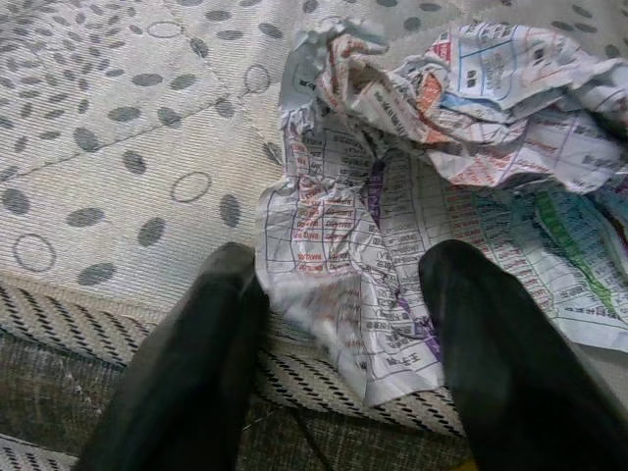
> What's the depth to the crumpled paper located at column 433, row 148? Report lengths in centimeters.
9.6
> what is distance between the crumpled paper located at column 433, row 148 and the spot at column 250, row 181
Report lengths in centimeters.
4.6
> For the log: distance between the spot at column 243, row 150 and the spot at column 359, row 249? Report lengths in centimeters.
3.9
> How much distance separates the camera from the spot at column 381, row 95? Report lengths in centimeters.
8.9
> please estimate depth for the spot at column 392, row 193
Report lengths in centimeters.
11.1
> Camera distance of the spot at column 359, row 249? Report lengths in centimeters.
9.8
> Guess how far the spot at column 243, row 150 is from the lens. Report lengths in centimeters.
10.3
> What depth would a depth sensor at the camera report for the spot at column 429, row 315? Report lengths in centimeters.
9.8
